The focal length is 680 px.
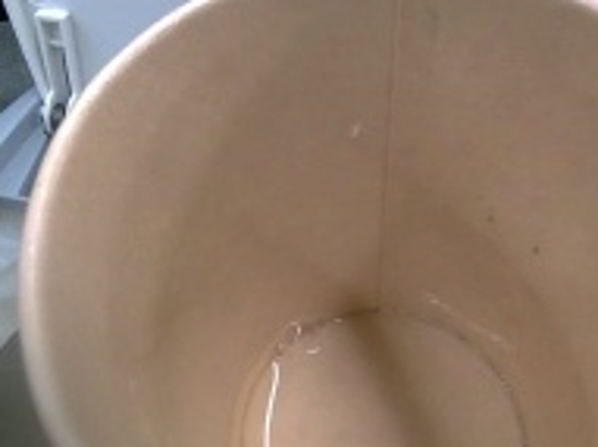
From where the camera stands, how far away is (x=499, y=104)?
0.353 feet

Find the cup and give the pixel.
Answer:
(386, 320)

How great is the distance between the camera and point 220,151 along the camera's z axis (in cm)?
10.6

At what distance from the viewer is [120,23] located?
0.560ft

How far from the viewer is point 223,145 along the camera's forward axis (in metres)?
0.106

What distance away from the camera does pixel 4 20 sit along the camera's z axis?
1.433m

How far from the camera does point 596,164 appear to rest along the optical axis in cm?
9.6

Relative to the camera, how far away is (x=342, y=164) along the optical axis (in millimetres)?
130

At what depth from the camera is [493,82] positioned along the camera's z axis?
106 millimetres

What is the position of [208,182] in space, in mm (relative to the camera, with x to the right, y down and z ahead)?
(-14, -6, 108)

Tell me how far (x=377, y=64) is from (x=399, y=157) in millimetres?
23

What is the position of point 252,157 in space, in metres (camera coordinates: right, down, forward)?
(-0.008, -0.011, 0.114)

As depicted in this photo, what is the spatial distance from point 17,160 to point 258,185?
0.088 meters

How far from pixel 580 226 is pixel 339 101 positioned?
4.4cm
